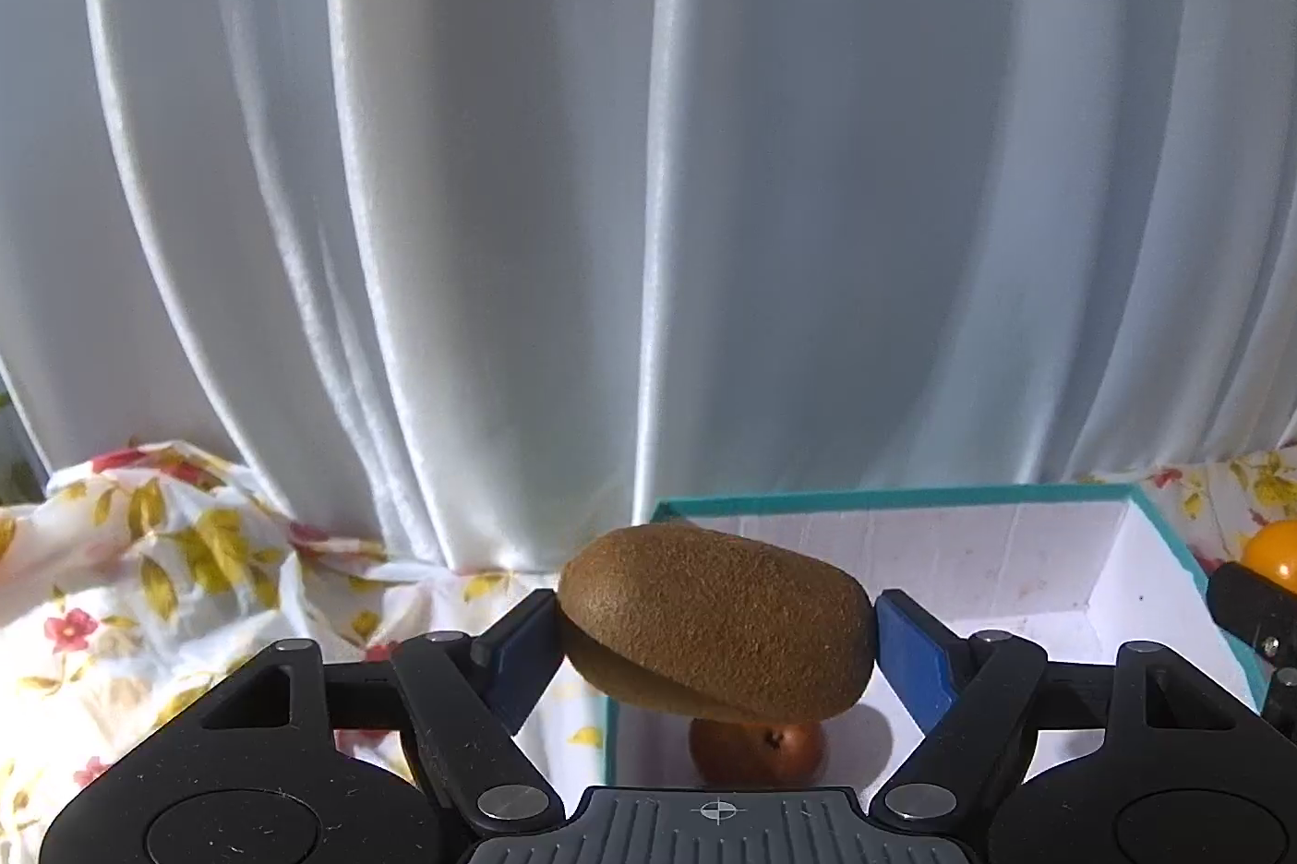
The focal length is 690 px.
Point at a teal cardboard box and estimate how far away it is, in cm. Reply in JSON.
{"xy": [1167, 533], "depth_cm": 32.3}
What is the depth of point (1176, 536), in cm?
31.5
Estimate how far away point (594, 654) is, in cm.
12.9
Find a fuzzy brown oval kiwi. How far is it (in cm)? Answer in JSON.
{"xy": [716, 631], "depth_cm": 12.7}
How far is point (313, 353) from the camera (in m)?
0.38
